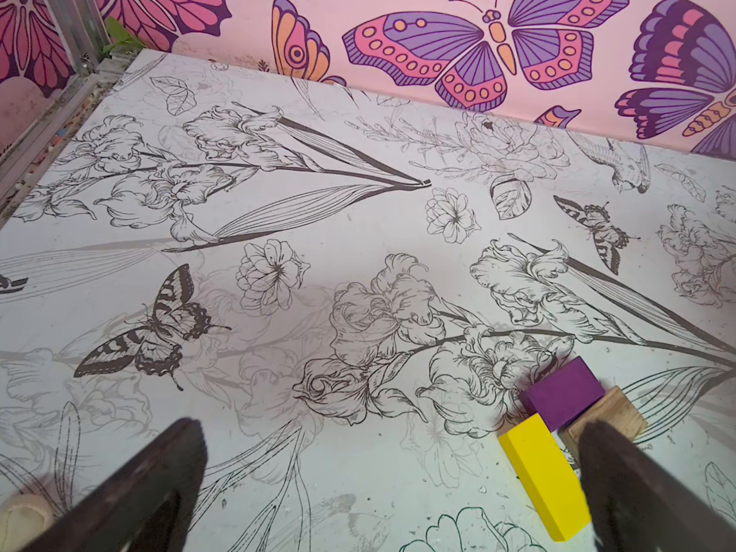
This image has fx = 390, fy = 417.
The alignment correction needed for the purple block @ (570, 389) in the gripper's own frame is 13.1 cm right and 14.3 cm down.
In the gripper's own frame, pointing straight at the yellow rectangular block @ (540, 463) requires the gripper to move down.
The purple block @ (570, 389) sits 23.9 cm from the gripper's fingertips.
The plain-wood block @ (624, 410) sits 26.4 cm from the gripper's fingertips.
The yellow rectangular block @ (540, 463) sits 20.6 cm from the gripper's fingertips.
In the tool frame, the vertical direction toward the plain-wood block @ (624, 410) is down.
